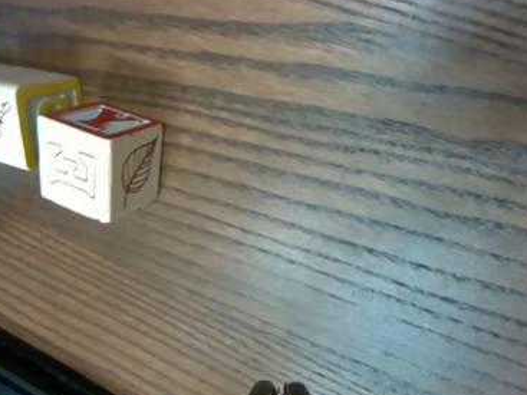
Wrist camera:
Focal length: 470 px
The breadth of the pale block at (101,142) is about 4 cm.
The distance from the camera to the pale block at (101,142) is 15 cm.
